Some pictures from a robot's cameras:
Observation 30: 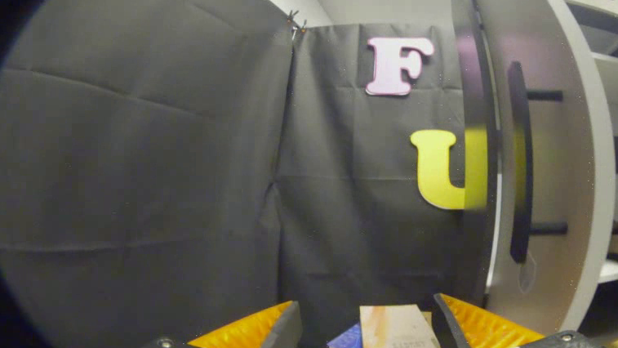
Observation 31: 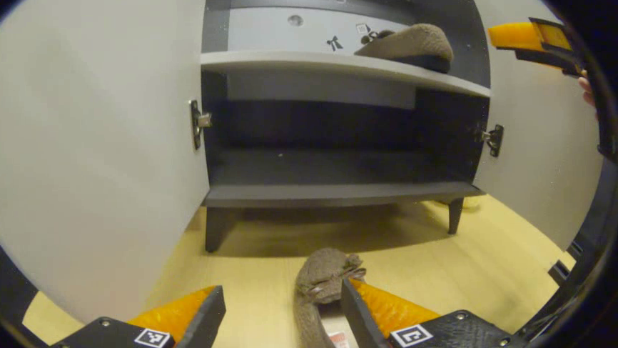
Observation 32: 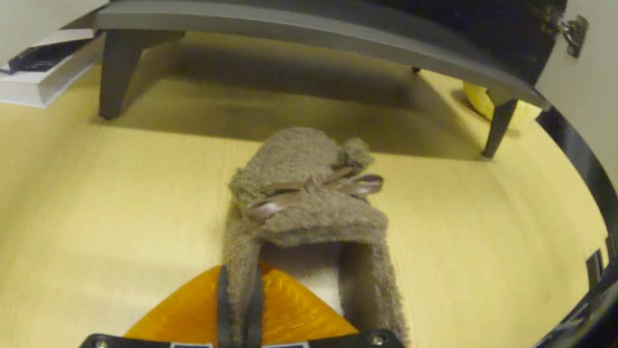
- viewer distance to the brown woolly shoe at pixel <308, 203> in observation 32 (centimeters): 13.3
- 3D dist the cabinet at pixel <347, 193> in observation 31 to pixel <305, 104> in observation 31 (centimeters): 28.8
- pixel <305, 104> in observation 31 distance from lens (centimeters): 48.9
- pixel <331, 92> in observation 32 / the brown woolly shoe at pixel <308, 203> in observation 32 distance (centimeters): 24.8
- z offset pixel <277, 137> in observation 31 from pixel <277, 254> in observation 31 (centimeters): 16.9
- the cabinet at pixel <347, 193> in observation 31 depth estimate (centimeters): 29.5
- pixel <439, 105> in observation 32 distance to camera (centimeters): 41.1
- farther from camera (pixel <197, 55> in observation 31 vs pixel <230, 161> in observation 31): pixel <230, 161> in observation 31
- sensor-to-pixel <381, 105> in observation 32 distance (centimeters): 35.7
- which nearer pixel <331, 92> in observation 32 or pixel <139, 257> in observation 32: pixel <139, 257> in observation 32
